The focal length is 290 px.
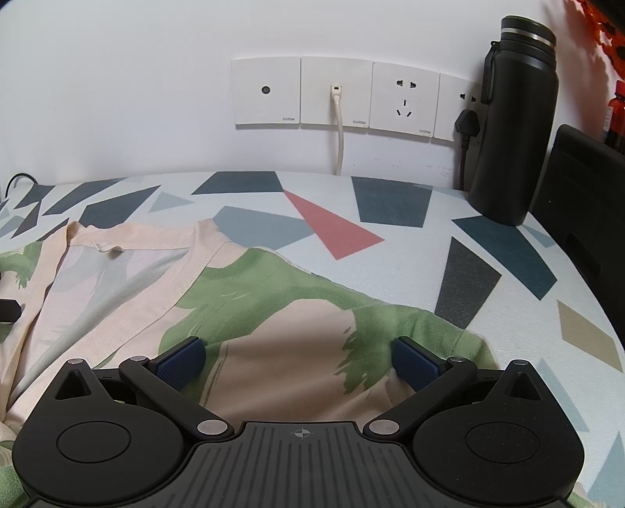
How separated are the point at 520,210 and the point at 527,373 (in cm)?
30.4

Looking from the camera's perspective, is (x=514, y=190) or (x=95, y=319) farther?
(x=514, y=190)

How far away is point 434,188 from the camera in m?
0.35

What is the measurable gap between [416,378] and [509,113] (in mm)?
305

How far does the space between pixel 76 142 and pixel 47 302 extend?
376mm

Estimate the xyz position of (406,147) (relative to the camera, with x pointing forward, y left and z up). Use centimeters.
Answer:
(34.7, -14.4, 16.7)

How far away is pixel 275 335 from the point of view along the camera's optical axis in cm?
13.8

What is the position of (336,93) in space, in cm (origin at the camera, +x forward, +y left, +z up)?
(30.9, -4.8, 22.0)

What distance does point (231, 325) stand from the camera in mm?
146

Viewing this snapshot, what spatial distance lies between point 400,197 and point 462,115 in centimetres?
15.1

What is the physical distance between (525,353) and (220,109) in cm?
42.7

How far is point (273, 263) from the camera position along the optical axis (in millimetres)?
207

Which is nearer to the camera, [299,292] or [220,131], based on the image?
[299,292]

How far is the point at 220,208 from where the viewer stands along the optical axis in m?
0.30

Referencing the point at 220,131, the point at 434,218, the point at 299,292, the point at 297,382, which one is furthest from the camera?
the point at 220,131

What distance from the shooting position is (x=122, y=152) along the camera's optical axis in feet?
1.27

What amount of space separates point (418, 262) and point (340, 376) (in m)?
0.14

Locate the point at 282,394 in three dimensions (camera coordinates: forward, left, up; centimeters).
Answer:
(11.9, 0.7, -5.3)

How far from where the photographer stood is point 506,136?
0.780 feet

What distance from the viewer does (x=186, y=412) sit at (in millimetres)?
63

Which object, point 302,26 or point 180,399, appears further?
point 302,26

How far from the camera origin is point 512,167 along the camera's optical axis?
25.0 cm

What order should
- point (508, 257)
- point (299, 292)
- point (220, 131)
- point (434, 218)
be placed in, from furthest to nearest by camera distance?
1. point (220, 131)
2. point (434, 218)
3. point (508, 257)
4. point (299, 292)
